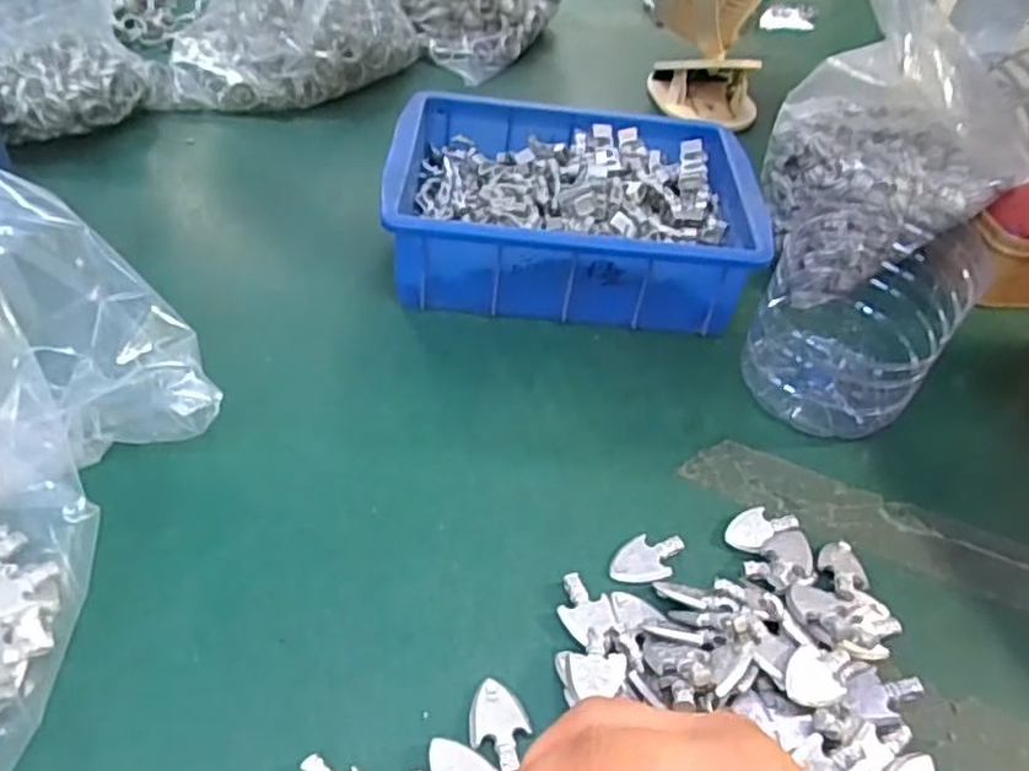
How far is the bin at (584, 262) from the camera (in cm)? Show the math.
Endpoints: (380, 195), (773, 235)
Physical size ≈ 28.1 cm
Apparent size = √((773 − 380)² + (235 − 195)²) = 395 px
Focal length ≈ 760 px
Depth = focal length × physical size / apparent size = 760 × 28.1 / 395 = 54.1 cm
